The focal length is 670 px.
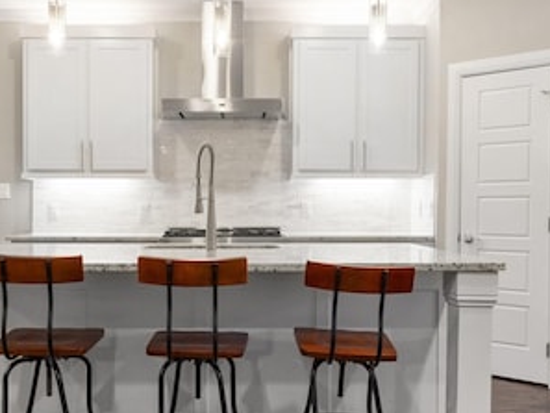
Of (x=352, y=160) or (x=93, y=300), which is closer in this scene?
(x=93, y=300)

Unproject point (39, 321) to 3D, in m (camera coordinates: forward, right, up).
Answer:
(2.81, -1.02, -0.50)

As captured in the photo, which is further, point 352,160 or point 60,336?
point 352,160

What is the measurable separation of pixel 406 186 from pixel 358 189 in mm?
408

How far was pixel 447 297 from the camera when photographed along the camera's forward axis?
9.09 ft

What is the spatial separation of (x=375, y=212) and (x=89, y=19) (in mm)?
2840

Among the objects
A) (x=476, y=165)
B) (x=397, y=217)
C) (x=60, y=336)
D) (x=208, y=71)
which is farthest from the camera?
(x=397, y=217)

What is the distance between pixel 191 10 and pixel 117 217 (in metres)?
1.79

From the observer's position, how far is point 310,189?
5630 mm

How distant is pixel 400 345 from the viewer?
2902 millimetres

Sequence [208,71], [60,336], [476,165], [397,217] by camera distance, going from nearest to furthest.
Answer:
[60,336], [208,71], [476,165], [397,217]

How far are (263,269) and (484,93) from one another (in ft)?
9.49

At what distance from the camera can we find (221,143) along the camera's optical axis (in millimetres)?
5552

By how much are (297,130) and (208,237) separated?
2.34 meters

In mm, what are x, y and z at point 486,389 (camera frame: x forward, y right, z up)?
(2617, 787, -693)

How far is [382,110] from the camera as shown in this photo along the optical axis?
17.4 ft

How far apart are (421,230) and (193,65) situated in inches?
89.9

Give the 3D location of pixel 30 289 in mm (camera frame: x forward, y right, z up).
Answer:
(2803, -1058, -361)

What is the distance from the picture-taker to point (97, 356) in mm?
2825

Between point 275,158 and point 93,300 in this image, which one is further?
point 275,158

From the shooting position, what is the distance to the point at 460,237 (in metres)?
4.85

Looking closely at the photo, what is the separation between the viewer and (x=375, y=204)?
225 inches

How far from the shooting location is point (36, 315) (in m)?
2.81
